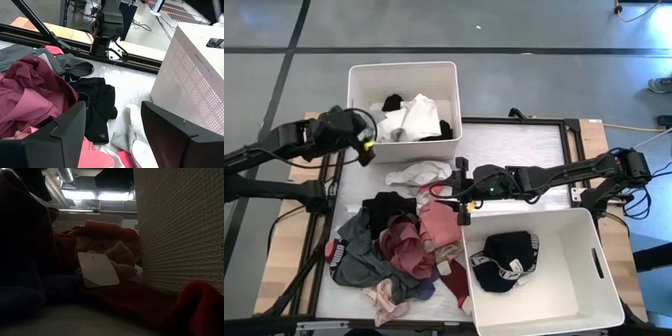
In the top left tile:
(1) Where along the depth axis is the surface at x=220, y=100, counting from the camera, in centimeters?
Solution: 22.5 cm
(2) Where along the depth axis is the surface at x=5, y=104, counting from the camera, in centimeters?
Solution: 22.4 cm
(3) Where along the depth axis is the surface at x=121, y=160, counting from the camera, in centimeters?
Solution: 30.0 cm
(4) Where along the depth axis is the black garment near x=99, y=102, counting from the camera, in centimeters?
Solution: 35.0 cm
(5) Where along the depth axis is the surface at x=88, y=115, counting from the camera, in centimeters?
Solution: 31.3 cm
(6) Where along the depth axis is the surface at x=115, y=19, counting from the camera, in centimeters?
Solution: 43.4 cm
